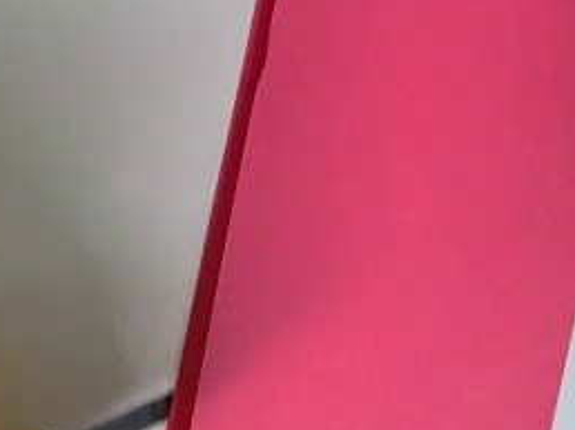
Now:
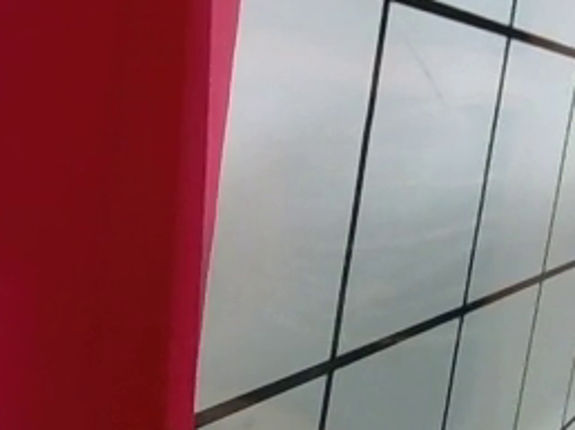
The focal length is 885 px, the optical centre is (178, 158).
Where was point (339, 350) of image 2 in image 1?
out of view
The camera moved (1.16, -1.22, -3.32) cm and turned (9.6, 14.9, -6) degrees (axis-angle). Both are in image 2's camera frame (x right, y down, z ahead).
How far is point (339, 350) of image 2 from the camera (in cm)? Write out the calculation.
In image 1: out of view, so can't triangulate
Estimated depth ≈ 24.1 cm
